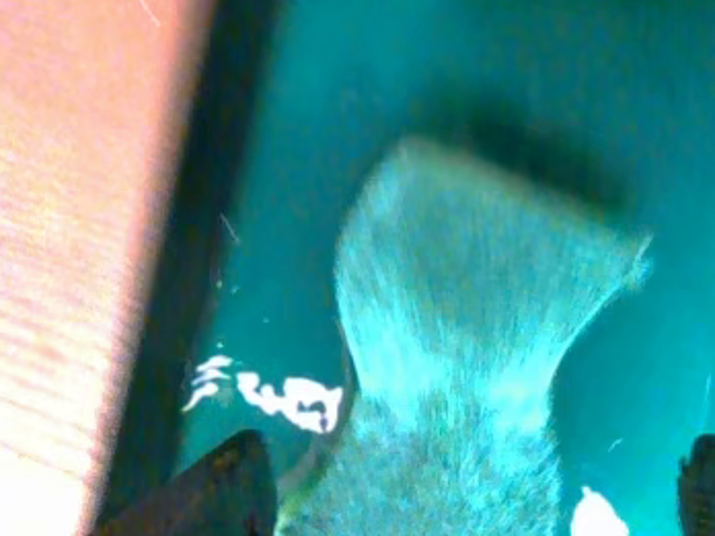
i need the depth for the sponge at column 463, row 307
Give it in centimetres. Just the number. 16.4
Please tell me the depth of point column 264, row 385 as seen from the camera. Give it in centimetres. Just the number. 20.5
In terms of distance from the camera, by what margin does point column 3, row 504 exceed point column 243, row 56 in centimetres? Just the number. 4.8
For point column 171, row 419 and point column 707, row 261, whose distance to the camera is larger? point column 171, row 419
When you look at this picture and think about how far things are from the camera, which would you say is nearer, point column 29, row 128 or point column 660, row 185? point column 660, row 185
